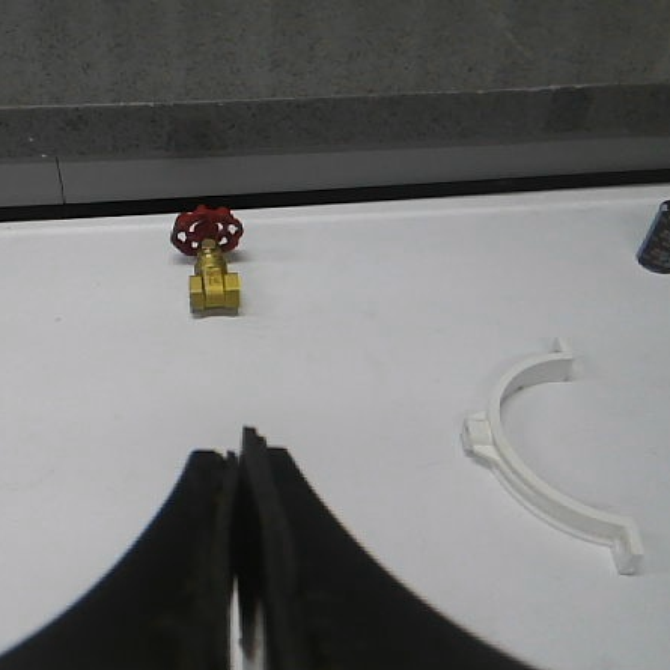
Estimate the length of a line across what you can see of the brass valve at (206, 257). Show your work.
Real span ≈ 7.4 cm
Endpoints: (203, 312), (209, 209)
Span in pixels = √((209 − 203)² + (312 − 209)²) = 103 px
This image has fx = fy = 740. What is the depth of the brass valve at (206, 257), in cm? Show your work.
Distance from the camera = focal length × real span ÷ span in pixels = 740 × 7.4 ÷ 103 = 53.2 cm
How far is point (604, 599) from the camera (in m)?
0.359
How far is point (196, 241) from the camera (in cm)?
53.4
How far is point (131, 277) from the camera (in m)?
0.533
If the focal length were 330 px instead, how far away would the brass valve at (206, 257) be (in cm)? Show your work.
Distance from the camera = focal length × real span ÷ span in pixels = 330 × 7.4 ÷ 103 = 23.7 cm
